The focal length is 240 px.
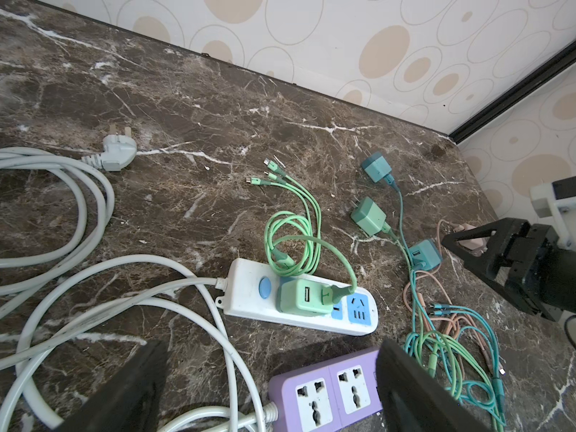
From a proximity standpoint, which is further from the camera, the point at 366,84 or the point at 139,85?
the point at 366,84

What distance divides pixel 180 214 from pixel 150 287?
0.08 meters

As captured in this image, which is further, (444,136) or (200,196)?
(444,136)

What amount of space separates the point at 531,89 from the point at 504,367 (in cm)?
64.6

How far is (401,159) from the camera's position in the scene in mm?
569

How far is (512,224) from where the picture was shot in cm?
28.9

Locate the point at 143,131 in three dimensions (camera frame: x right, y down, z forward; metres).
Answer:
(-0.186, -0.101, 0.295)

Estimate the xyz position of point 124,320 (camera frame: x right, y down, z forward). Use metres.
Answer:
(-0.149, 0.089, 0.207)

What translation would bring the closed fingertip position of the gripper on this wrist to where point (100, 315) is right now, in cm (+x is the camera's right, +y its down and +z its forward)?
(-14.8, 2.6, 9.6)

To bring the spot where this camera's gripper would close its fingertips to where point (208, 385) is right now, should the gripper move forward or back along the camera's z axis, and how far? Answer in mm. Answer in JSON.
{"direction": "forward", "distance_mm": 125}

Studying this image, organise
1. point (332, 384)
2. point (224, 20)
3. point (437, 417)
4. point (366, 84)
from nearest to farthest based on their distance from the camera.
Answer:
1. point (437, 417)
2. point (332, 384)
3. point (224, 20)
4. point (366, 84)

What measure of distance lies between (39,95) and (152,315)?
0.27 m

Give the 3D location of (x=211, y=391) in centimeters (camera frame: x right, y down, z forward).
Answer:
(-7.1, 15.1, 21.7)

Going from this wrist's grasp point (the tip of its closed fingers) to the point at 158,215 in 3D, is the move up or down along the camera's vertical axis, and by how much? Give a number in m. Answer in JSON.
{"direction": "up", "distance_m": 0.052}

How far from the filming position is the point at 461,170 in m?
0.69

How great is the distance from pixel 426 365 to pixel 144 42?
1.970 ft

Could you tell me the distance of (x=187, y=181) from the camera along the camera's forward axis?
295mm

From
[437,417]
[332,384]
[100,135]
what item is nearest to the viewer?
[437,417]

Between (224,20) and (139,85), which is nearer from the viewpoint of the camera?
(139,85)

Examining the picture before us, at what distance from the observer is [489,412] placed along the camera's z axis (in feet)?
1.19

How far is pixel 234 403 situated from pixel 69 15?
502 millimetres

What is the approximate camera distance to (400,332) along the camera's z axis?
13.89 inches

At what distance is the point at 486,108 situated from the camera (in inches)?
29.08

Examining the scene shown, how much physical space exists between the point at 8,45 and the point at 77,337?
329mm

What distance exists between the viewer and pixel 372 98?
0.63 m

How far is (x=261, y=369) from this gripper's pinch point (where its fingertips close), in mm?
181

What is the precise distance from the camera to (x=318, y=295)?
0.23 m
